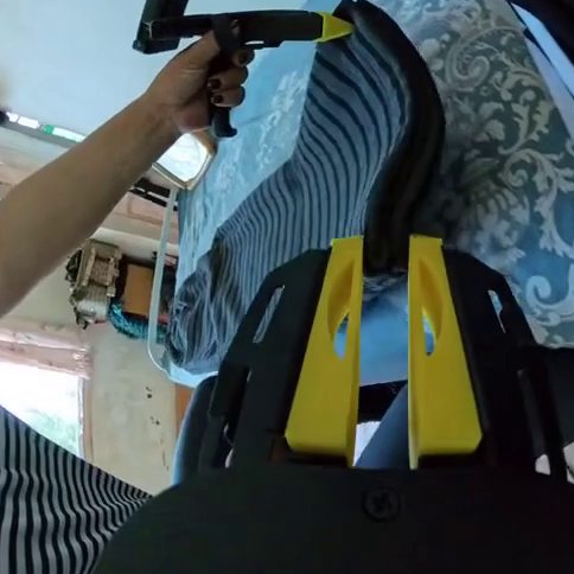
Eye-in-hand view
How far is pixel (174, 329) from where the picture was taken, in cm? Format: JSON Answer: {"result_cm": 117.7}
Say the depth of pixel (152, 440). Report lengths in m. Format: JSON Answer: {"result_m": 3.604}
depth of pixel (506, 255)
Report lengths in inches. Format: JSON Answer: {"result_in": 9.2}
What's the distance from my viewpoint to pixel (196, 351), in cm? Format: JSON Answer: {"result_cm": 99.3}
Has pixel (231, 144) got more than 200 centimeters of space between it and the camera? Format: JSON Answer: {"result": false}
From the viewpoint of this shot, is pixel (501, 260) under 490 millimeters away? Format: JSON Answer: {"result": true}
